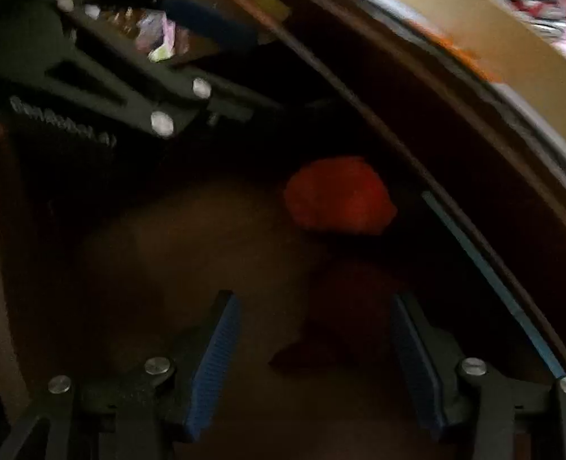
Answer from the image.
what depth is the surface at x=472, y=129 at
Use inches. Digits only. 4.3
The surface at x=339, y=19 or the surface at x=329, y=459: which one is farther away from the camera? surface at x=329, y=459
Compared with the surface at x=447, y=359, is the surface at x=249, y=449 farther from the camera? yes
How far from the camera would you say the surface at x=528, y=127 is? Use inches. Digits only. 3.9
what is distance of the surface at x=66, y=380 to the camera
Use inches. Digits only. 2.7
